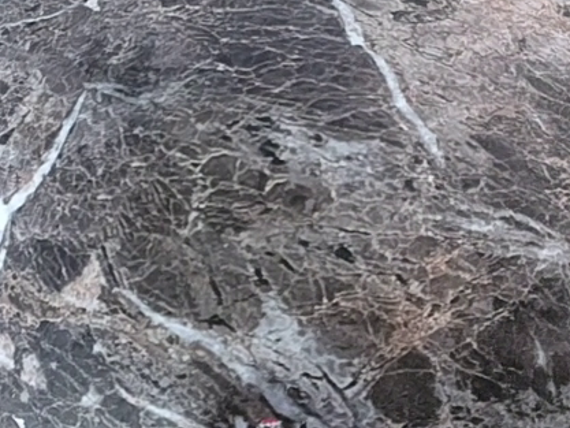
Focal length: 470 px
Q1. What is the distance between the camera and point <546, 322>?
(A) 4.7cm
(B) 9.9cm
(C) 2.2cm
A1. (B) 9.9cm

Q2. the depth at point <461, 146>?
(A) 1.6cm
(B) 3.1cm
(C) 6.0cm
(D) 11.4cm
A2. (D) 11.4cm

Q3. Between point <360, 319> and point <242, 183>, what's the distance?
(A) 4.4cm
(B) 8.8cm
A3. (A) 4.4cm

